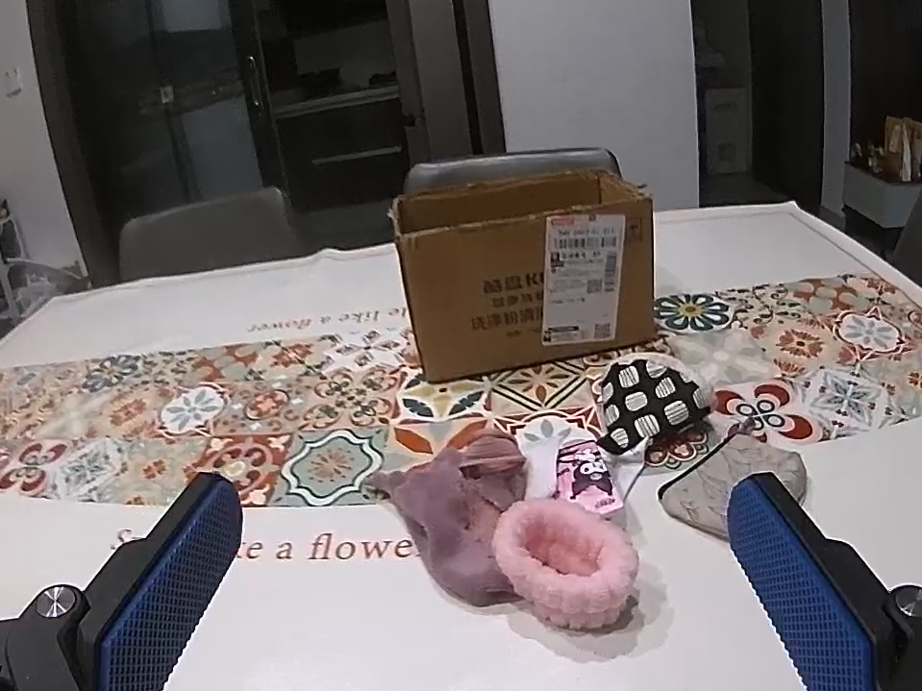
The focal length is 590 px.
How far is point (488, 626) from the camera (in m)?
0.31
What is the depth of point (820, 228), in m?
0.79
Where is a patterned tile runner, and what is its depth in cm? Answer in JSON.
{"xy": [825, 356], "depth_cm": 50.8}
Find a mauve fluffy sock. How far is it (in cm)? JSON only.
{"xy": [451, 504], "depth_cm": 36.0}
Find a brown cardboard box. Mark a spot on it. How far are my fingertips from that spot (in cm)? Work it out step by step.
Where the fingertips would meet: at (483, 463), depth ≈ 13.1 cm
Brown cardboard box: at (472, 243), depth ≈ 49.9 cm
Forward = object depth - fingertip depth = 49.9 - 13.1 = 36.8 cm
Right of the fingertips ≈ -1.0 cm
Down from the fingertips ≈ -9.1 cm
Distance = √(forward² + right² + down²) = √(36.8² + (-1.0)² + (-9.1)²) = 37.9 cm
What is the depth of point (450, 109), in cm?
174.8
